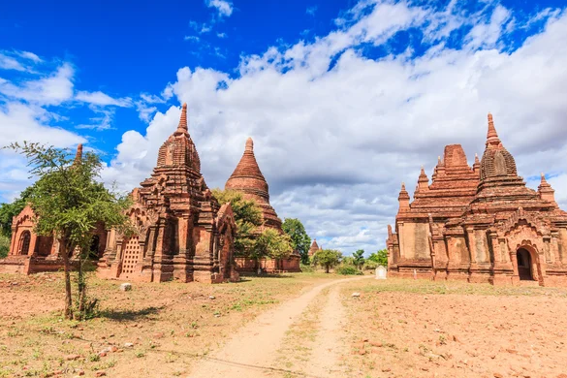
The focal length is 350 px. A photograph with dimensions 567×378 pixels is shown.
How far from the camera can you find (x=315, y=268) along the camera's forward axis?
6977cm

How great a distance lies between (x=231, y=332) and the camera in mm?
9213

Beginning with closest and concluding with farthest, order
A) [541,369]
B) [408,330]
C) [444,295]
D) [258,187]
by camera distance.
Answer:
1. [541,369]
2. [408,330]
3. [444,295]
4. [258,187]

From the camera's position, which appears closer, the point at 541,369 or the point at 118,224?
the point at 541,369

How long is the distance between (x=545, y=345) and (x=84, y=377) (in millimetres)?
9382

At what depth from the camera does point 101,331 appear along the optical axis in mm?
8857

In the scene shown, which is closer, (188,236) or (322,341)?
(322,341)

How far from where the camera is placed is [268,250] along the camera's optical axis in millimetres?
34136

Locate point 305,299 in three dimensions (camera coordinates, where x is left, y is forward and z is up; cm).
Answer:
(-106, 1689, -529)

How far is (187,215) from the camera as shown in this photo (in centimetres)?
2425

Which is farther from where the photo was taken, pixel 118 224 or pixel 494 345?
pixel 118 224

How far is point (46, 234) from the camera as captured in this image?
1068cm

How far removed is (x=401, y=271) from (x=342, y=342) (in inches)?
1063

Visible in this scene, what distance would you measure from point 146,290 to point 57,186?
891cm

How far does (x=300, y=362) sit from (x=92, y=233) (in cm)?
870

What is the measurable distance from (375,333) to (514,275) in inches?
790

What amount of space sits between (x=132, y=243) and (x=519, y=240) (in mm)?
26403

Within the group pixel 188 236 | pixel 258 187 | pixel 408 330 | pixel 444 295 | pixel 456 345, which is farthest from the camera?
pixel 258 187

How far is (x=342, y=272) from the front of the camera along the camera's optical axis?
58972 millimetres

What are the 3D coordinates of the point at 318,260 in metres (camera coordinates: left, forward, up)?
(-6.19, 62.97, -12.67)

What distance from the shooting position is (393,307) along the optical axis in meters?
13.3

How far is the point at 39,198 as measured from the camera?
417 inches

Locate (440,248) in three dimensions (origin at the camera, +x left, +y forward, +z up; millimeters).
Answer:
(-13120, 29660, -4993)
